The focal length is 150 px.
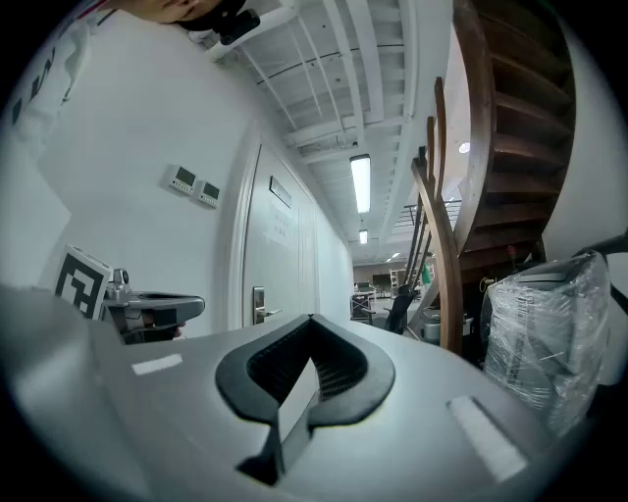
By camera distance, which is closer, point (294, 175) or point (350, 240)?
point (294, 175)

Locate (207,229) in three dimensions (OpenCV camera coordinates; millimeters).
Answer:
(-373, -62, 459)

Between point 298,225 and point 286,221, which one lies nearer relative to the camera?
point 286,221

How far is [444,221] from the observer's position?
100.9cm

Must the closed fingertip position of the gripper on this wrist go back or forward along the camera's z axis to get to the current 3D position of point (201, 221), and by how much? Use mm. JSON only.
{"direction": "forward", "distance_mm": 332}

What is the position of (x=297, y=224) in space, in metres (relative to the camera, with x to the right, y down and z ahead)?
(-0.122, -0.188, 1.180)

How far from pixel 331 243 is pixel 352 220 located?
1.159 meters

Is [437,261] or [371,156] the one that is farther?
[371,156]

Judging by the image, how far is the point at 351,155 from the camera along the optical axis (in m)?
1.240

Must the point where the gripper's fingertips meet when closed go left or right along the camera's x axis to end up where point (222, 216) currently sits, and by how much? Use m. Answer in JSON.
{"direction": "left", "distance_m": 0.350}

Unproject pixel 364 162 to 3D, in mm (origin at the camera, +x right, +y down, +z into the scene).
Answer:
(472, -780, 1208)

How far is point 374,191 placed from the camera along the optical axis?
7.105 feet

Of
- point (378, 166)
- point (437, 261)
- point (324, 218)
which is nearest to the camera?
point (437, 261)

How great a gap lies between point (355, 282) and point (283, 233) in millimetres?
3757

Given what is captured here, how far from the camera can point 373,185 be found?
2022 millimetres

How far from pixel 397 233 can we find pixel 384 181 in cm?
177.8

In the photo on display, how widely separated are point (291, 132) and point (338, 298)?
90.14 inches

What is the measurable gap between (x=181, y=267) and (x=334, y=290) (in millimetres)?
2000

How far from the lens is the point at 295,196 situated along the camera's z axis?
120.0cm

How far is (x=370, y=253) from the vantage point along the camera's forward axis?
3.728 m

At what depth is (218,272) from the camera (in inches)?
19.06

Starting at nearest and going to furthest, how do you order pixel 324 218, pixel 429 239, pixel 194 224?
pixel 194 224 < pixel 429 239 < pixel 324 218

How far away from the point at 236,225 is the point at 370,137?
152.7cm

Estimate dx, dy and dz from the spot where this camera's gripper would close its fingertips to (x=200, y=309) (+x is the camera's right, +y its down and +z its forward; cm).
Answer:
(-14.5, 3.1, 5.7)

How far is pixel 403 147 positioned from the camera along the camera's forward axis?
119.4cm

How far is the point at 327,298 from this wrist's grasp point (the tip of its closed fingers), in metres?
1.757

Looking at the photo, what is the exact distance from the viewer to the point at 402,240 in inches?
128.49
